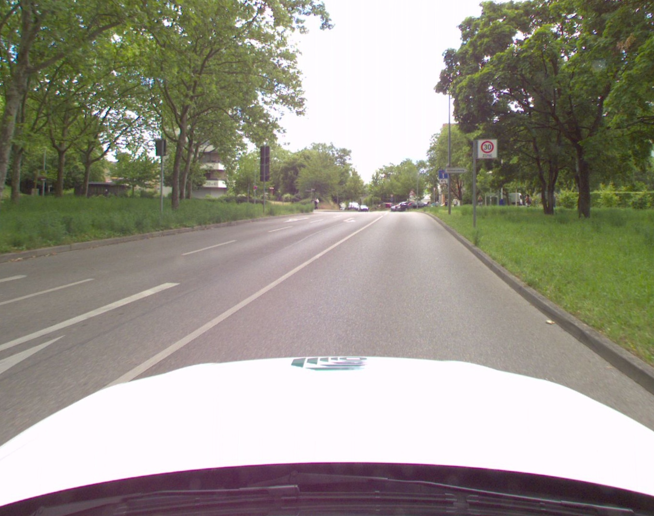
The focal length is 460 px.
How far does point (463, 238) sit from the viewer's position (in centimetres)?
1263

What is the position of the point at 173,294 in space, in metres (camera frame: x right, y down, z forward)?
(-2.22, 0.49, 6.83)

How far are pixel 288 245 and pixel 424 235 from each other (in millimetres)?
4749

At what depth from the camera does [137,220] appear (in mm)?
14195

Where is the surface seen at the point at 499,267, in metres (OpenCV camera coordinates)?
(3.03, 0.13, 8.32)

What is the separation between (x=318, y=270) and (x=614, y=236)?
7383 mm

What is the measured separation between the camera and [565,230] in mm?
12960

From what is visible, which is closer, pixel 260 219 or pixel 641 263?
pixel 641 263

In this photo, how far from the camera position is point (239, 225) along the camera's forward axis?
64.7 ft

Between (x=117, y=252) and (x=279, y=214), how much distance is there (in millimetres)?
16441

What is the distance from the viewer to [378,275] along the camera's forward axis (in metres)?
8.16

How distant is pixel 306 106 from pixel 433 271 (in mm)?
17338

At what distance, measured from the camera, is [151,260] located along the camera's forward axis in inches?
391

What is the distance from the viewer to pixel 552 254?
28.5 feet

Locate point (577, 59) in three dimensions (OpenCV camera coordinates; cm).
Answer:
(611, -477, 1078)

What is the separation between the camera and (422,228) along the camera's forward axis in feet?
58.1

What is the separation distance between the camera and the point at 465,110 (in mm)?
17002

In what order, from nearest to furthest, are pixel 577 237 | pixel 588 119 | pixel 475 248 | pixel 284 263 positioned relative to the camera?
pixel 284 263 → pixel 475 248 → pixel 577 237 → pixel 588 119

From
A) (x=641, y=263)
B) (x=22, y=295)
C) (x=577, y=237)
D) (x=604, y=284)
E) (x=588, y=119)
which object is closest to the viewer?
(x=604, y=284)

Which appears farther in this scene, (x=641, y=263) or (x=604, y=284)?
(x=641, y=263)

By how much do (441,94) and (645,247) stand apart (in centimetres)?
1327

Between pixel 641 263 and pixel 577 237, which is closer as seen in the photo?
pixel 641 263

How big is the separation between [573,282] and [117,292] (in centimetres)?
651
